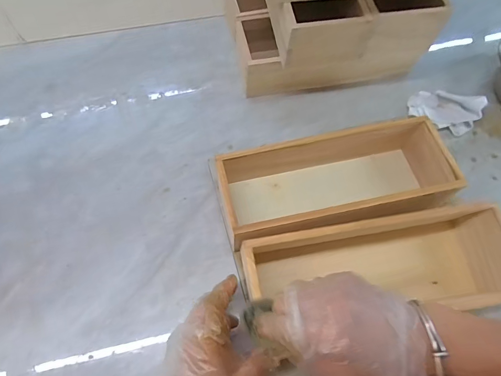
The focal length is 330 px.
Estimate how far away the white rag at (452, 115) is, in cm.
47.1
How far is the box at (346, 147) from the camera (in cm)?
40.5
